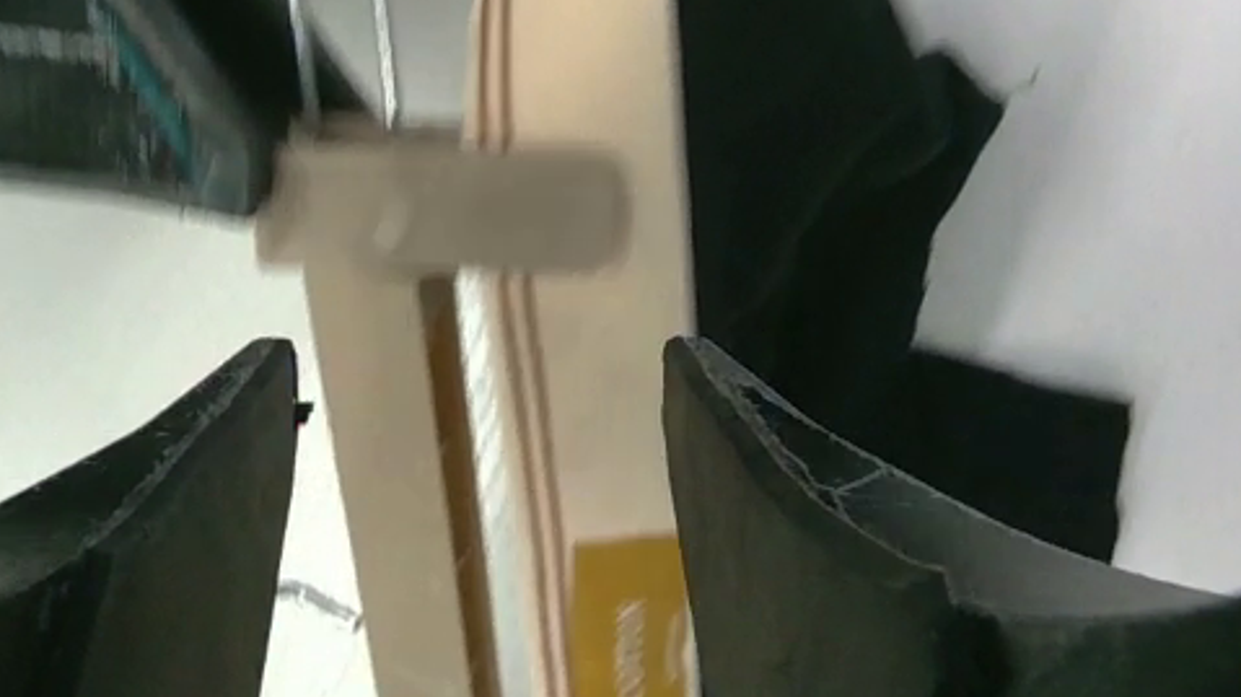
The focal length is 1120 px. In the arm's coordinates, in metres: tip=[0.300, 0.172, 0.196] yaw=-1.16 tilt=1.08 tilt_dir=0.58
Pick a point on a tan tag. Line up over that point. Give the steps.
Tan tag: at (625, 615)
Going straight down, the gripper lands at: (551, 371)
Offset right in the image ≈ 0.004 m
Offset up in the image ≈ -0.045 m
Image right, in the arm's axes = (cos(yaw), sin(yaw)) = (cos(-1.16), sin(-1.16)) = (0.399, -0.917)
Image up, in the arm's axes = (-sin(yaw), cos(yaw)) = (0.917, 0.399)
Move = offset right × image right + offset up × image up = 0.004 × (0.399, -0.917) + (-0.045) × (0.917, 0.399) = (-0.040, -0.022) m
New position = tip + move = (0.300, 0.172) + (-0.040, -0.022) = (0.260, 0.150) m
Distance to move = √((-0.040)² + (-0.022)²) = 0.046 m
Lined up before moving (within 0.02 m)? 0.046 ≥ 0.02, so no
